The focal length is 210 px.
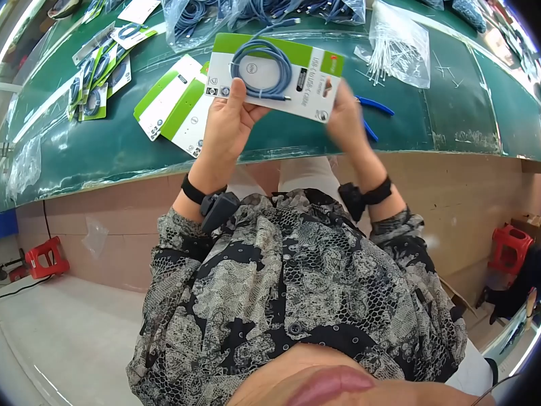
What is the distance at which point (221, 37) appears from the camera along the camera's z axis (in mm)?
217

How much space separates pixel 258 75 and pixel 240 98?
42mm

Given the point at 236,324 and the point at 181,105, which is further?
the point at 181,105

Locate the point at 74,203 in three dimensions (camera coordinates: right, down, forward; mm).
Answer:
(-1587, 20, 1123)

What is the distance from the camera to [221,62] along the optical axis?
0.773 ft

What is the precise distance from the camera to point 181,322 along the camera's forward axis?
184mm

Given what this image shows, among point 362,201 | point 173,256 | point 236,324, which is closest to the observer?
point 236,324

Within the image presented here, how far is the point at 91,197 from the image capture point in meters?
1.14

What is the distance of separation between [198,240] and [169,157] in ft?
0.68

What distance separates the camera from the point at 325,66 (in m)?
0.22

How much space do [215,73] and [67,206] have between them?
187.0 centimetres

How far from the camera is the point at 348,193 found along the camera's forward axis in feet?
1.17

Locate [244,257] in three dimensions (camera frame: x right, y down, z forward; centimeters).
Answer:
(-3.1, 6.7, 24.7)

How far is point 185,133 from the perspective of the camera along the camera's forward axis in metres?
0.38

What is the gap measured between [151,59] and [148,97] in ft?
0.45

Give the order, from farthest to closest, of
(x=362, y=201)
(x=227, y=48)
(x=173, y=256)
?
(x=362, y=201) → (x=173, y=256) → (x=227, y=48)

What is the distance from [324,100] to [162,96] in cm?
34.0

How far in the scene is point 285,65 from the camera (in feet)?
0.72

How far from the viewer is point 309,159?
0.56 meters

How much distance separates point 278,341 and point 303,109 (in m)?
0.27

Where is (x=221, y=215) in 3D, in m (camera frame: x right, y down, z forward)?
(-0.072, 0.019, 0.298)

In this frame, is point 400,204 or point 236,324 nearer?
point 236,324
